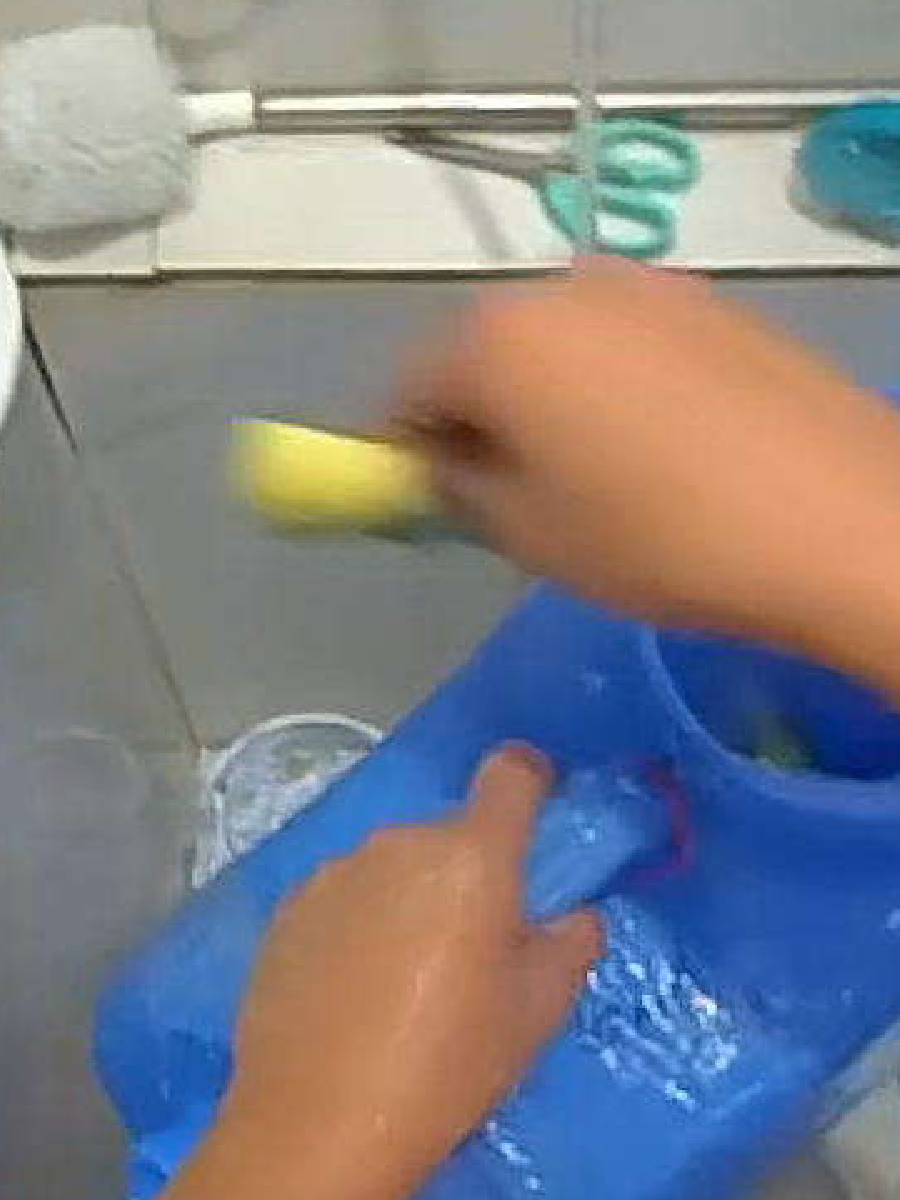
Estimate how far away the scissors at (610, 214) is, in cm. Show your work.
Edges: (392, 130), (691, 193)
Physical size across the line of sight ≈ 12.2 cm
Apparent size = √((691 - 392)² + (193 - 130)²) = 306 px
Focal length ≈ 1710 px
Depth = focal length × physical size / apparent size = 1710 × 12.2 / 306 = 68.2 cm
